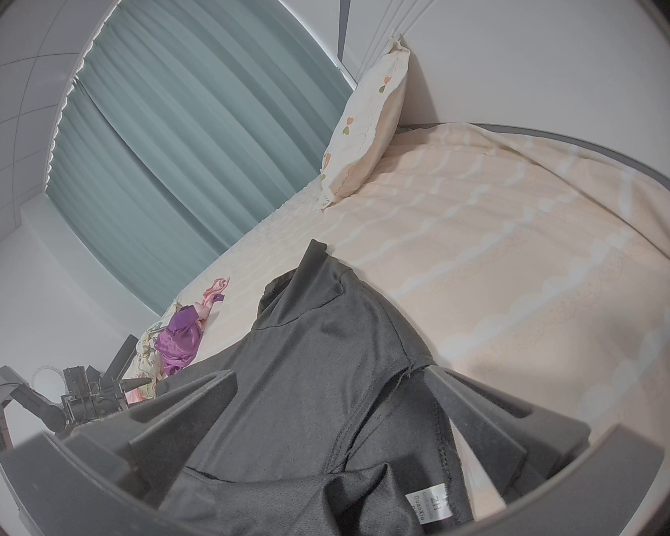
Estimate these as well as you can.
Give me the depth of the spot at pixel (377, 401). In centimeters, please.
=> 12.3 centimeters
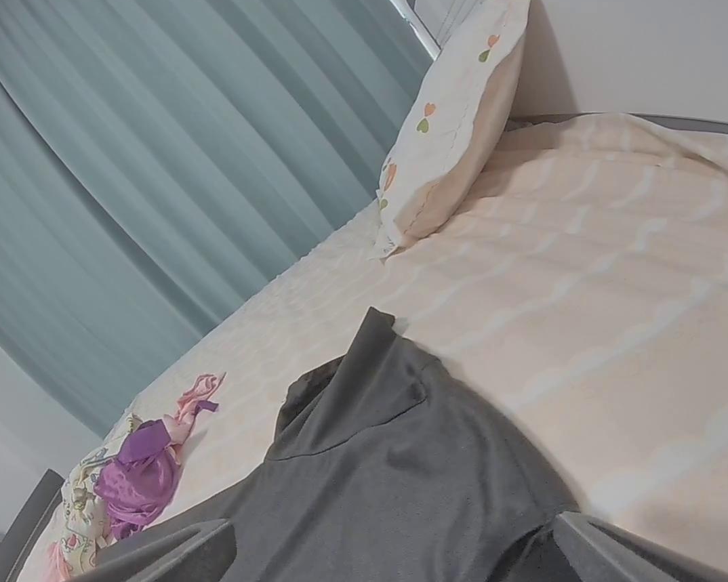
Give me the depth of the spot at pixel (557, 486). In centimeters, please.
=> 11.7 centimeters
